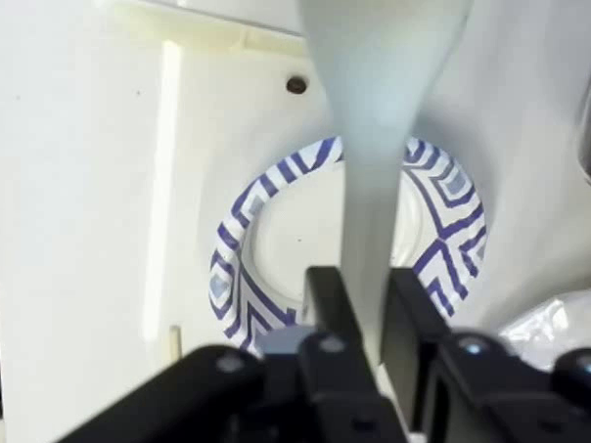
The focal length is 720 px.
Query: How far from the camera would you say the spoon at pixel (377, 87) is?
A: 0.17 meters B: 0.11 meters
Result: A
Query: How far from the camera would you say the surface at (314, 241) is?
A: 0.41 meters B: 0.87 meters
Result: A
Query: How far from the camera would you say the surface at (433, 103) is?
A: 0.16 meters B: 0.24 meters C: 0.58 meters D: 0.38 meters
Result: D
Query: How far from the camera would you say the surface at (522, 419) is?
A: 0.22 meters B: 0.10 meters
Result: B
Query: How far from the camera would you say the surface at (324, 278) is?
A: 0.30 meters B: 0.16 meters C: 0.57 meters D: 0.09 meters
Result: B
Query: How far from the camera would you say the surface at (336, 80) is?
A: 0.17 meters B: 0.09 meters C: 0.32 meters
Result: A
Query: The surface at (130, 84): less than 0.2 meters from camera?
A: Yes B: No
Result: B
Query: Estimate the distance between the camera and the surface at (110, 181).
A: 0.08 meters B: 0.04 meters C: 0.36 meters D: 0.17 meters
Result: C
